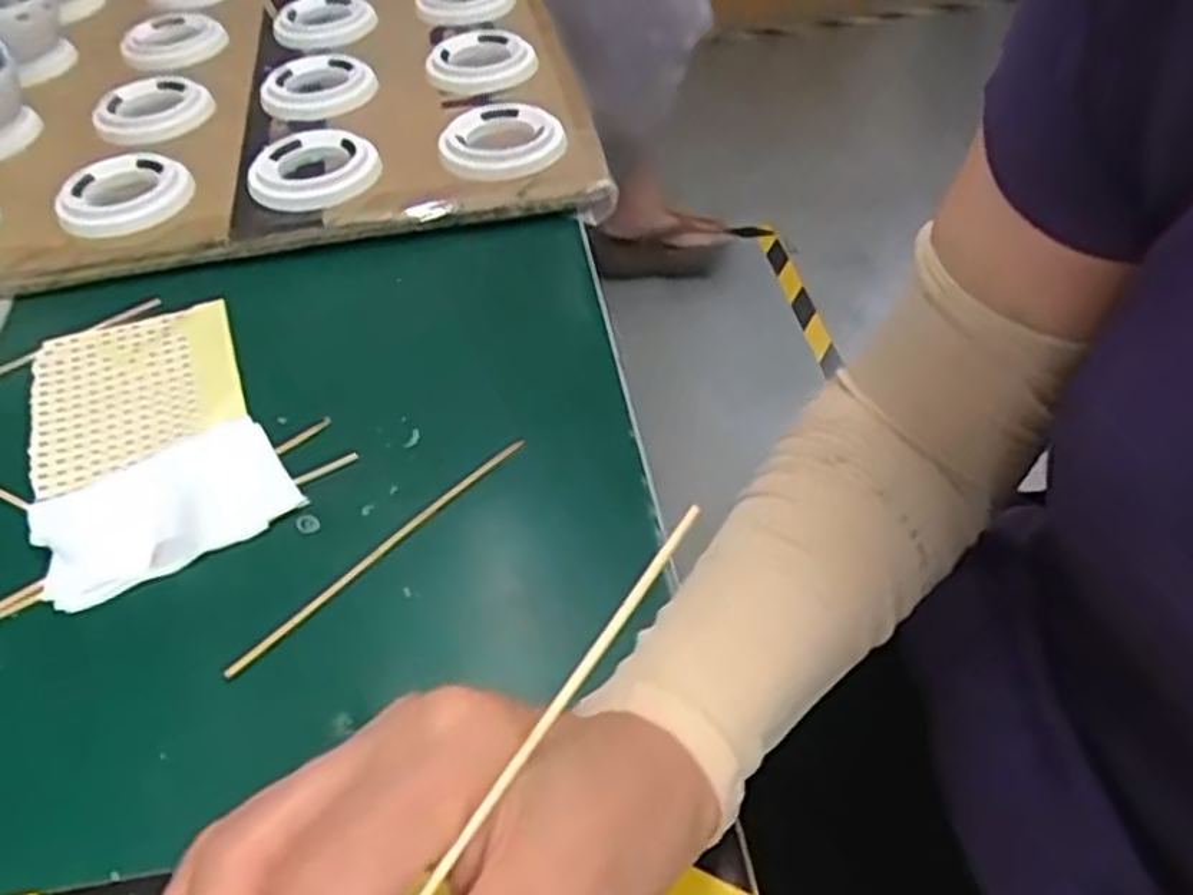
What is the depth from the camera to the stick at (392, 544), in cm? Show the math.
Opposite edges: (224, 678), (521, 440)
Physical span across the view ≈ 14.5 cm
Apparent span = √((521 - 224)² + (678 - 440)²) = 381 px
Focal length ≈ 940 px
Distance from the camera = focal length · physical span / apparent span = 940 · 14.5 / 381 = 35.8 cm
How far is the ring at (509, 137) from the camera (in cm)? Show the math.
Opposite edges: (439, 153), (565, 131)
Physical span across the view ≈ 7.3 cm
Apparent span = √((565 - 439)² + (153 - 131)²) = 128 px
Distance from the camera = focal length · physical span / apparent span = 940 · 7.3 / 128 = 53.6 cm
